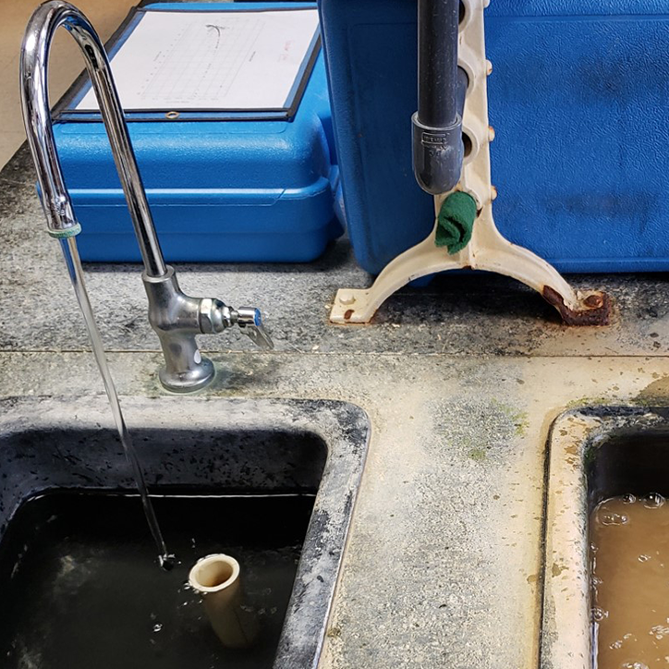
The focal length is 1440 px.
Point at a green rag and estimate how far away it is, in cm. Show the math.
Location: (456, 222)
Edge pixels: (448, 253), (463, 191)
Span in the image = √((463 - 448)² + (253 - 191)²) = 64 px
Actual span ≈ 5.9 cm
Depth = focal length · actual span / span in the image = 1440 · 5.9 / 64 = 132.8 cm
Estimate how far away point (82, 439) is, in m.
1.332
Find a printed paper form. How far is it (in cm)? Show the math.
Location: (211, 60)
Edge pixels: (76, 106), (310, 45)
Span in the image = √((310 - 76)² + (106 - 45)²) = 242 px
Actual span ≈ 26.0 cm
Depth = focal length · actual span / span in the image = 1440 · 26.0 / 242 = 154.7 cm
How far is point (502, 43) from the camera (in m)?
1.276
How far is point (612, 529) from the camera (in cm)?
131.8
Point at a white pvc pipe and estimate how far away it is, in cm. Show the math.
Location: (225, 600)
Edge pixels: (206, 556), (245, 647)
Span in the image = √((245 - 206)² + (647 - 556)²) = 99 px
Actual span ≈ 8.8 cm
Depth = focal length · actual span / span in the image = 1440 · 8.8 / 99 = 128.0 cm
